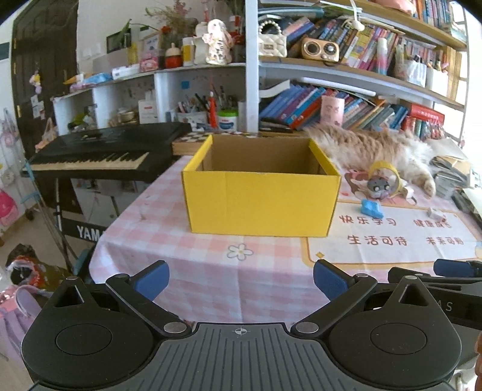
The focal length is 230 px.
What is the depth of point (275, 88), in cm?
73.3
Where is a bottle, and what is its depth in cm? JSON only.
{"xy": [382, 48], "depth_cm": 55.7}
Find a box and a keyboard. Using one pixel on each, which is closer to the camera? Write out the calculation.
Box: at (260, 186), depth ~ 32.4 cm
Keyboard: at (131, 152), depth ~ 71.3 cm
Comparison: 32.4 < 71.3
Closer to the camera: box
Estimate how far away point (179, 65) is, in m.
0.747
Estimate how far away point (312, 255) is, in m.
0.338
